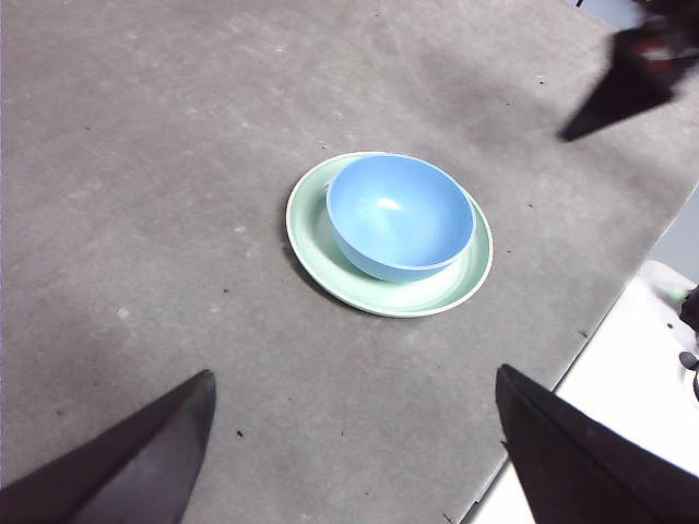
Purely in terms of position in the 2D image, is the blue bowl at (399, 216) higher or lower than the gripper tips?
higher
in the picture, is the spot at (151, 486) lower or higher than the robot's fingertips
lower
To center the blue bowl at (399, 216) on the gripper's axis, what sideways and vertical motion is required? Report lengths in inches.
right 1.6 in; down 2.4 in
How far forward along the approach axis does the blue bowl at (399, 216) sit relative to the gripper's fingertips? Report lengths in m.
about 0.385 m
